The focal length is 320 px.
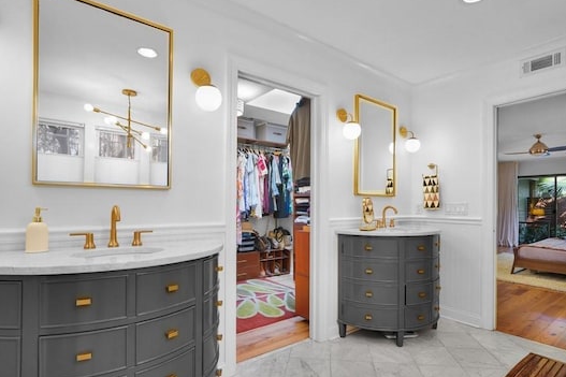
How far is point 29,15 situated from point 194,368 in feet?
6.03

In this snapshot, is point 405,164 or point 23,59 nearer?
point 23,59

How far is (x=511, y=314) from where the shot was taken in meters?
3.28

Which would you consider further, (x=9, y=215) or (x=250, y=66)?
(x=250, y=66)

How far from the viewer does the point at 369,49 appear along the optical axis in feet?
9.24

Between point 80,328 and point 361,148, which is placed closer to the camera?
point 80,328

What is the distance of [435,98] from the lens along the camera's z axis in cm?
342

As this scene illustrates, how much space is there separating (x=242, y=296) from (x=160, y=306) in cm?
279

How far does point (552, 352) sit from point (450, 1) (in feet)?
8.87

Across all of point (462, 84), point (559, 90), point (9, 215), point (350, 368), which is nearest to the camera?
point (9, 215)

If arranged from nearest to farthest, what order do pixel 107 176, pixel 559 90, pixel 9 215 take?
pixel 9 215 < pixel 107 176 < pixel 559 90

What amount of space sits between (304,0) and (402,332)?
254 cm

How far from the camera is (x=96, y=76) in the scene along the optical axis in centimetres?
176

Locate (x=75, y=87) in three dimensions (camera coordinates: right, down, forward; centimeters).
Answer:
(-106, -51, 170)

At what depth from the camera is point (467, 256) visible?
9.92ft

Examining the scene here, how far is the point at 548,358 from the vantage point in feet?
7.53

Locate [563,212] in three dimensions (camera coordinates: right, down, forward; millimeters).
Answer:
(6873, 589, 7663)

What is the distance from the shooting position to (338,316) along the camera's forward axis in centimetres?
274

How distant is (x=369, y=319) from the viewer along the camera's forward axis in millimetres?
2554

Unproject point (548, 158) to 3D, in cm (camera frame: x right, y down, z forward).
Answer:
(646, -72, 769)

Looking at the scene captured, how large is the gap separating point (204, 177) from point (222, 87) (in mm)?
627

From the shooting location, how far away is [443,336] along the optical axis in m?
2.71

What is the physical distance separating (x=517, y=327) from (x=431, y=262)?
121cm
